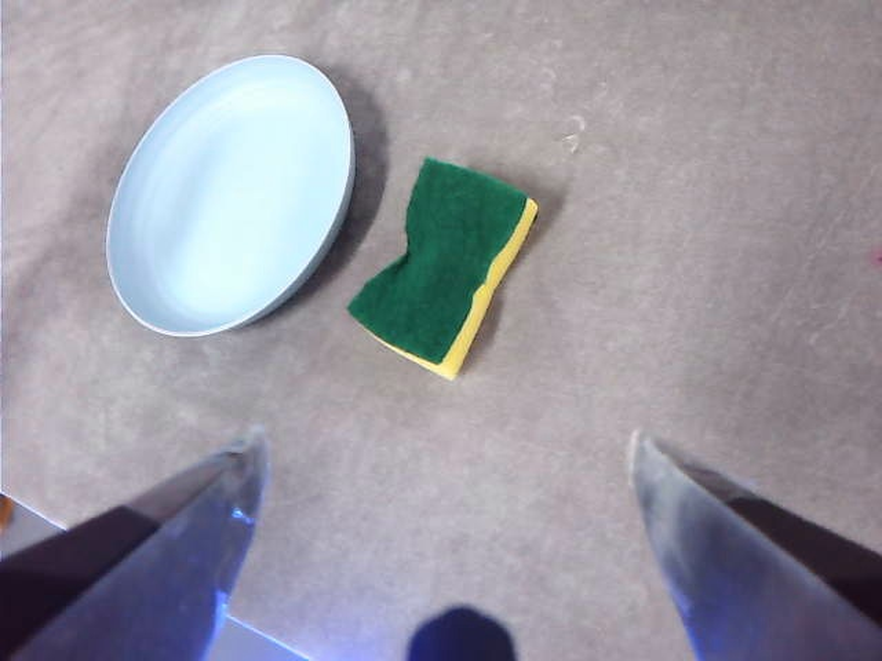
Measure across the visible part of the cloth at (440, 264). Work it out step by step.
Real size ≈ 10.2 cm
Edges: (397, 351), (487, 173)
Size in pixels = √((487 - 397)² + (351 - 173)²) = 199 px
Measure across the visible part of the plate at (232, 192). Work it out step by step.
Real size ≈ 20.2 cm
Edges: (146, 327), (317, 70)
Size in pixels = √((317 - 146)² + (327 - 70)²) = 309 px
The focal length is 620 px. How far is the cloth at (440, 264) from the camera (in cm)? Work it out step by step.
Depth = focal length · real size / size in pixels = 620 · 10.2 / 199 = 31.8 cm
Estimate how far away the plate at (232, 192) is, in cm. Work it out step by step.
Depth = focal length · real size / size in pixels = 620 · 20.2 / 309 = 40.5 cm
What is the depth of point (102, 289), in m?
0.471
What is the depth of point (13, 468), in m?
0.456
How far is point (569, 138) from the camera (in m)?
0.345
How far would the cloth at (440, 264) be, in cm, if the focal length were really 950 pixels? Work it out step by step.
Depth = focal length · real size / size in pixels = 950 · 10.2 / 199 = 48.7 cm
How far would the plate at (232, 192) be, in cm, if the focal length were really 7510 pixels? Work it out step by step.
Depth = focal length · real size / size in pixels = 7510 · 20.2 / 309 = 490.9 cm
